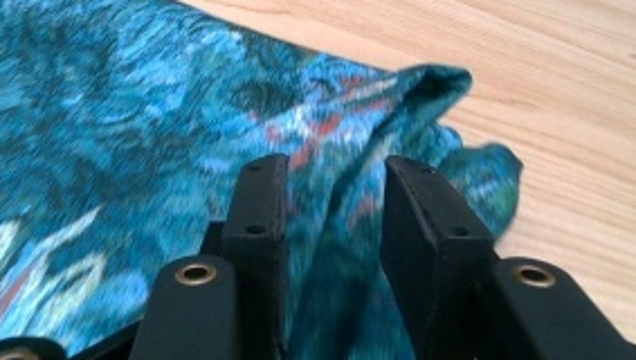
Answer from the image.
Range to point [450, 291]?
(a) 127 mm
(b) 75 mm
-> b
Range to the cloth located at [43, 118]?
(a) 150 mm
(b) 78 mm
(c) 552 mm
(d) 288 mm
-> a
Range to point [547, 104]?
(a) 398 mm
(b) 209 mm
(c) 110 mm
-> b
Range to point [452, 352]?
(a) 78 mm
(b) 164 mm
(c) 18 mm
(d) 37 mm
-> a
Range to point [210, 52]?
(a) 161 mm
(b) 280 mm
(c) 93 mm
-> a
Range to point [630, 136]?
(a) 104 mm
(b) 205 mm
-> b
